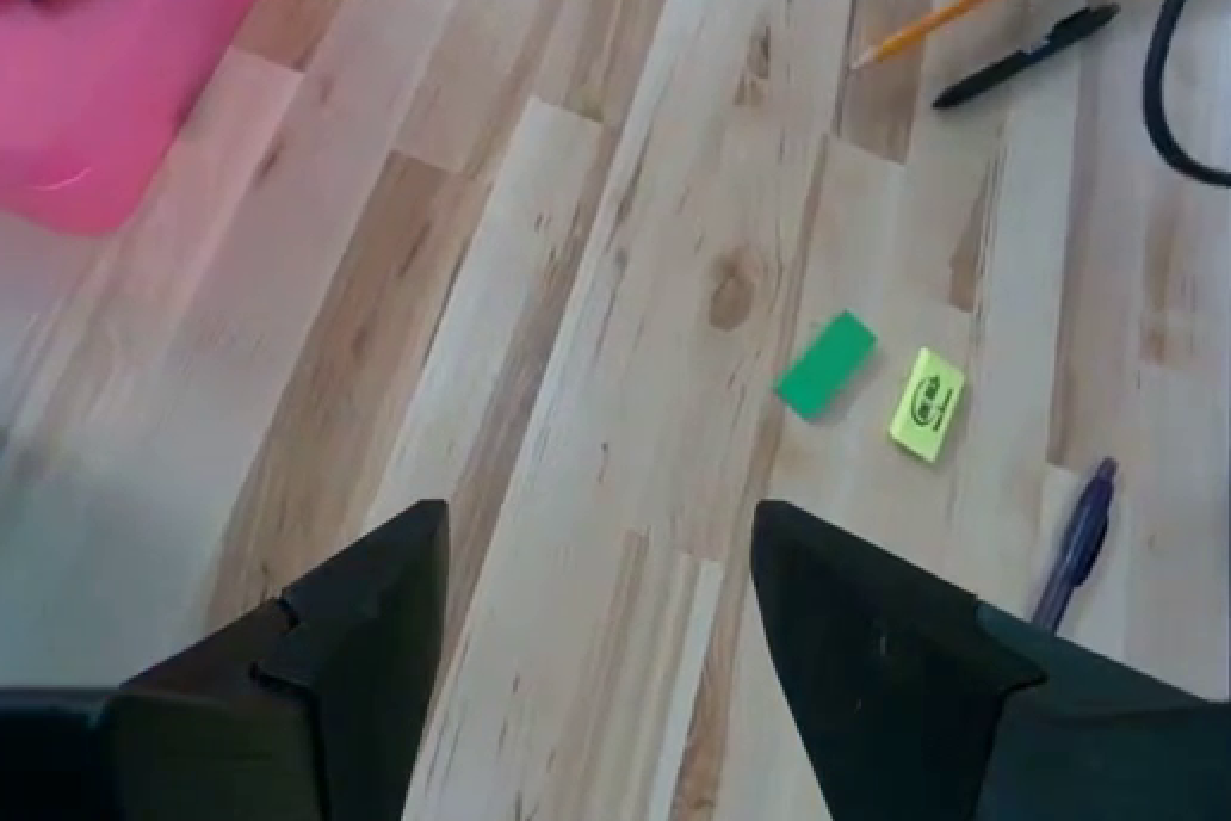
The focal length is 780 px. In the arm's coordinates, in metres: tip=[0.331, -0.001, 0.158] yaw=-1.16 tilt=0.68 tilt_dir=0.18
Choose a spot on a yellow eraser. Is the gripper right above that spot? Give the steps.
Yellow eraser: at (926, 409)
Where the gripper would land: (483, 608)
Error right in the picture ≈ 0.186 m
Error up in the picture ≈ 0.084 m
Picture right, in the arm's axes = (cos(yaw), sin(yaw)) = (cos(-1.16), sin(-1.16)) = (0.399, -0.917)
Picture up, in the arm's axes = (-sin(yaw), cos(yaw)) = (0.917, 0.399)
Move = error right * picture right + error up * picture up = 0.186 * (0.399, -0.917) + 0.084 * (0.917, 0.399) = (0.151, -0.137) m
Goal = tip + move = (0.331, -0.001) + (0.151, -0.137) = (0.482, -0.138) m
Length of the move = sqrt(0.151^2 + (-0.137)^2) = 0.204 m
Lined up (within 0.02 m)? 0.204 >= 0.02, so no
